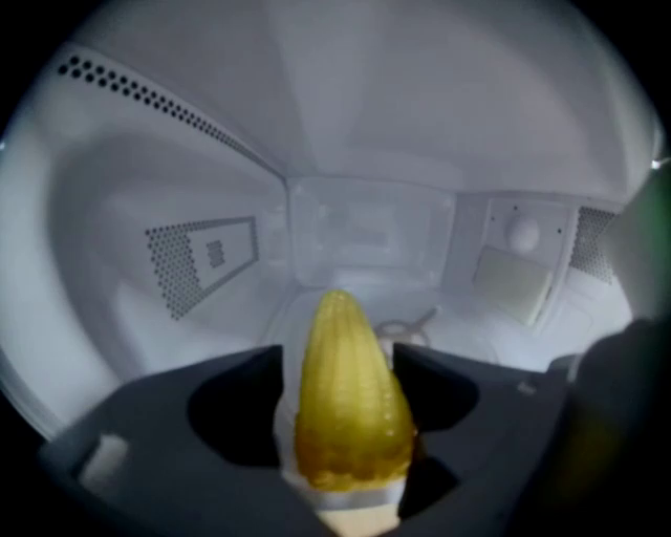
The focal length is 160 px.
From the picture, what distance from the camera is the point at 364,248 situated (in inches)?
9.74

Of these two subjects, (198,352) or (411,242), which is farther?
(411,242)

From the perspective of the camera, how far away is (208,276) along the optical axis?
0.101m

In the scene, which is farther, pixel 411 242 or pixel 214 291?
pixel 411 242

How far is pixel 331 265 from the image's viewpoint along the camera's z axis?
9.92 inches

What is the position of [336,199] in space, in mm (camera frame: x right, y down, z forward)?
(-1, -102, 222)

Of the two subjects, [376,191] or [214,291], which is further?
[376,191]

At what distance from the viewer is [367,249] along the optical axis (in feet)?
0.815

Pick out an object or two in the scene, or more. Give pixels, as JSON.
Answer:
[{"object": "yellow corn cob", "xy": [346, 409]}]

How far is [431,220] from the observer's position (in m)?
0.237

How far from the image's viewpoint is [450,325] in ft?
0.571

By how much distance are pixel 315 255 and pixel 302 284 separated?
5.2 cm

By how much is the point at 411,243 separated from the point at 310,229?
6.57 inches

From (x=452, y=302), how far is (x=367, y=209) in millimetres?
202

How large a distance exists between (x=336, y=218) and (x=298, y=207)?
0.059 meters

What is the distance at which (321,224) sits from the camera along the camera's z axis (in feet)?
0.761

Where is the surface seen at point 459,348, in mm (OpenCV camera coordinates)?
(135, 88, 137)

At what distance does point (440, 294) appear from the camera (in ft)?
0.807
